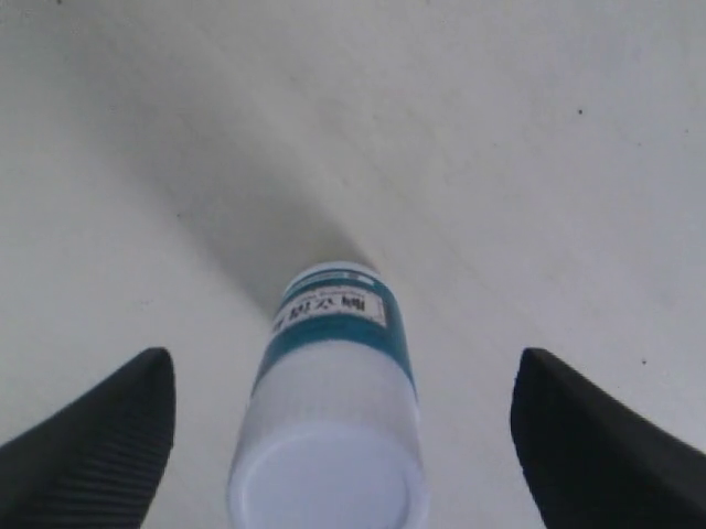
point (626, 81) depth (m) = 0.14
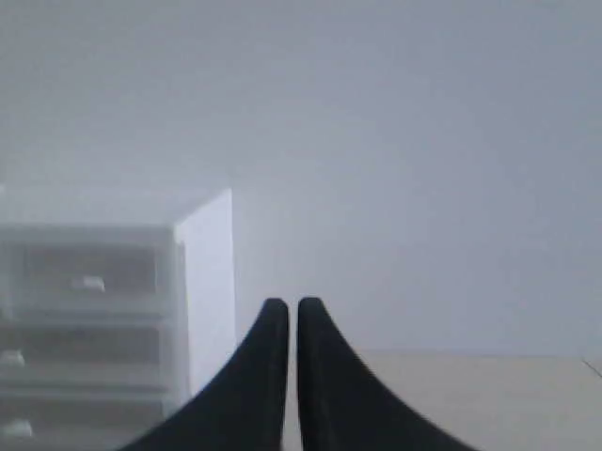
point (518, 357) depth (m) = 0.66
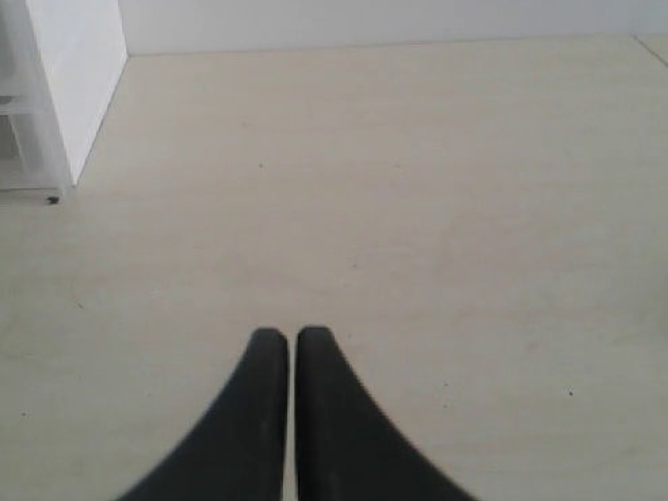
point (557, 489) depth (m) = 0.30
